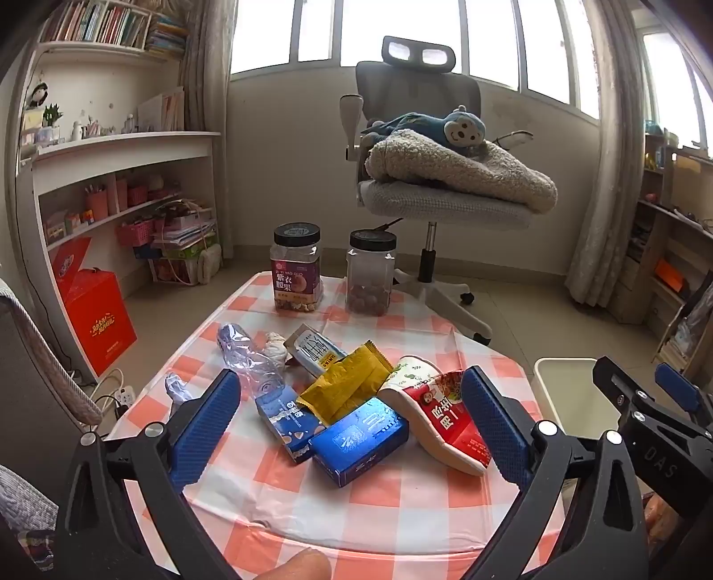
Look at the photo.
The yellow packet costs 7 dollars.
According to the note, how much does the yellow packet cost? 7 dollars
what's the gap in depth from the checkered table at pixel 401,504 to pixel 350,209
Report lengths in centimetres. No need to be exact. 112
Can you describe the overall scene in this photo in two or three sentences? A table with a checkered cloth holds a pile of boxes, wrappers and cups, along with two clear jars with black lids. Gripper jaws with blue pads reach in from the bottom of the view. Behind the table are an office chair, shelves, curtains and a row of bright windows.
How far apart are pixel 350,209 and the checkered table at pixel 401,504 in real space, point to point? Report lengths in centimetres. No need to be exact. 130
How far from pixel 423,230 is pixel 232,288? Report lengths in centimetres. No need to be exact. 99
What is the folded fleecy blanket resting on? The office chair's seat
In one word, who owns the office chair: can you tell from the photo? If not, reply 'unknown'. Unknown
